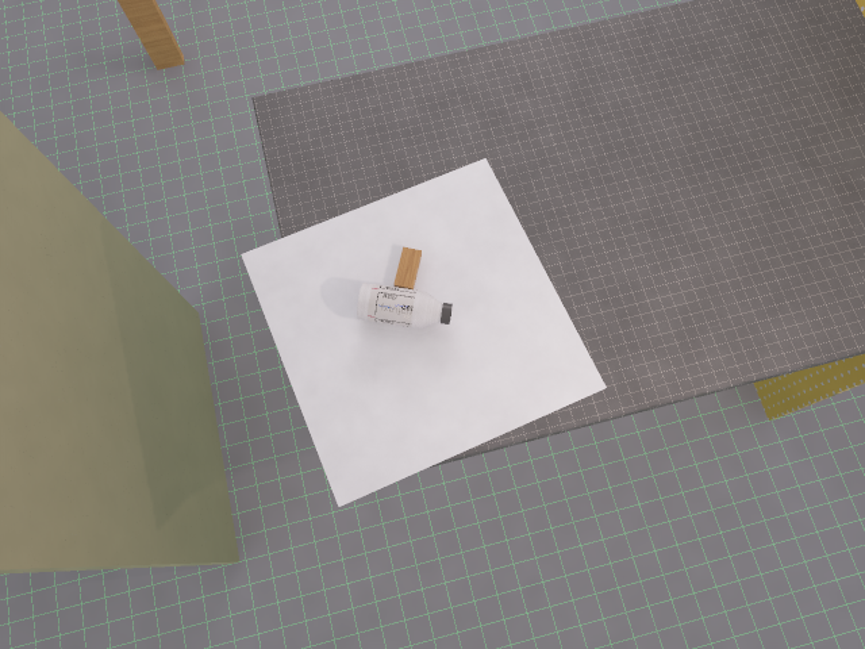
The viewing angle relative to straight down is 18 deg.
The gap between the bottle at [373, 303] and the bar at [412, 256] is 0.8 cm.
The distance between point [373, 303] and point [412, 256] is 10.6 cm.
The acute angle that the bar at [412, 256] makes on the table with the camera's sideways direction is 78 deg.
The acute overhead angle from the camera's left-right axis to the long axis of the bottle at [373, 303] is 9 deg.
